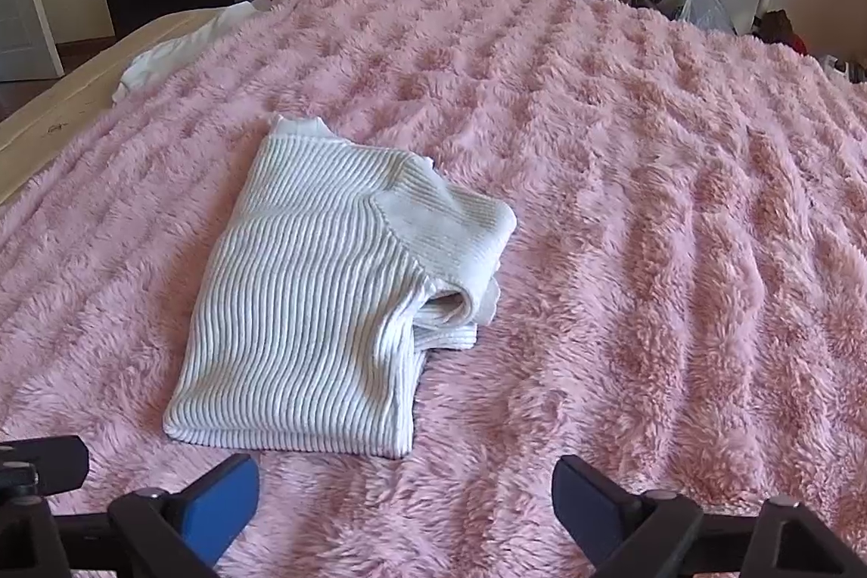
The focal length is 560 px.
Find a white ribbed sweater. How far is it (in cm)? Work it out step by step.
Position in the image: (349, 264)
Edges: (208, 265), (438, 347)
Size in pixels = √((438 - 208)² + (347 - 265)²) = 244 px
Real size ≈ 17.0 cm
Distance = focal length × real size / size in pixels = 560 × 17.0 / 244 = 39.0 cm
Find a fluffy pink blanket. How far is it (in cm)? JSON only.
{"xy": [753, 281], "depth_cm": 38.1}
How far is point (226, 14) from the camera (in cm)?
86.0
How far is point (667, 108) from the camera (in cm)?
55.6
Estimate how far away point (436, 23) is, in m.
0.72
